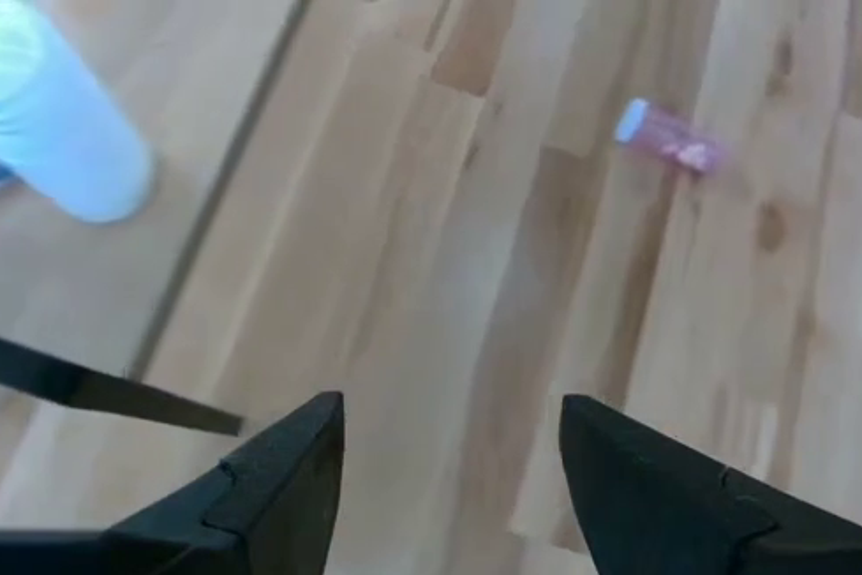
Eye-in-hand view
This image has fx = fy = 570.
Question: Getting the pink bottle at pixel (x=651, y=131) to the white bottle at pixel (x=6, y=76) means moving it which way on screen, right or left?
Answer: left

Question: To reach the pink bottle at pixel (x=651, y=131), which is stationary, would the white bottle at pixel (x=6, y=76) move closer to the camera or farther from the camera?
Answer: farther

